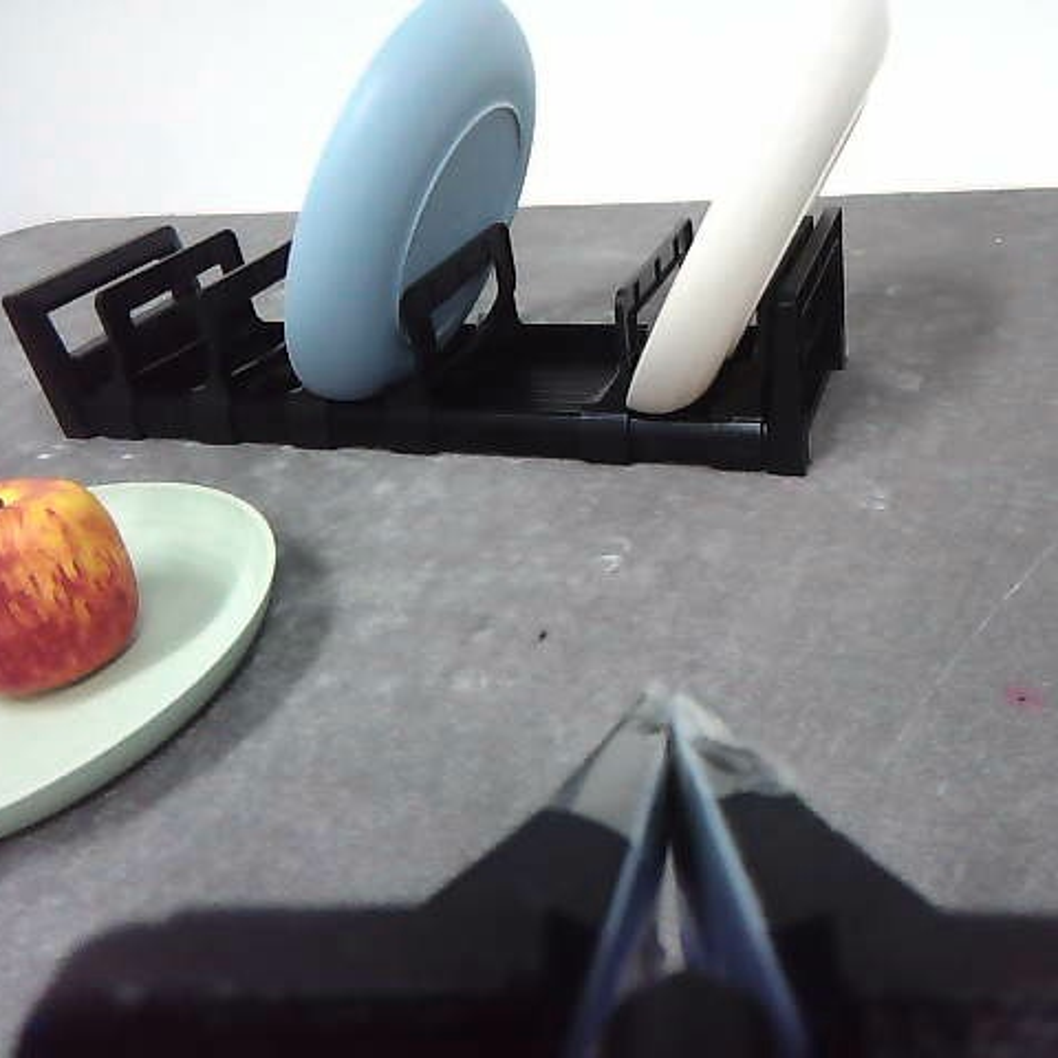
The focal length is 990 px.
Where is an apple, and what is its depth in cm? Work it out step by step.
Pixel: (45, 600)
Endpoints: (44, 479), (44, 691)
Size in the image = 691 - 479 = 212 px
Real size ≈ 7.0 cm
Depth = focal length × real size / size in the image = 990 × 7.0 / 212 = 32.7 cm
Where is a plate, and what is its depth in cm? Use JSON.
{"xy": [29, 754], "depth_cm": 32.1}
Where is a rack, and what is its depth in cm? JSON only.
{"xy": [186, 362], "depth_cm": 54.9}
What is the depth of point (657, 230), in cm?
72.9
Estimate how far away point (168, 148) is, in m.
0.889
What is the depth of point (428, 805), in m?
0.289
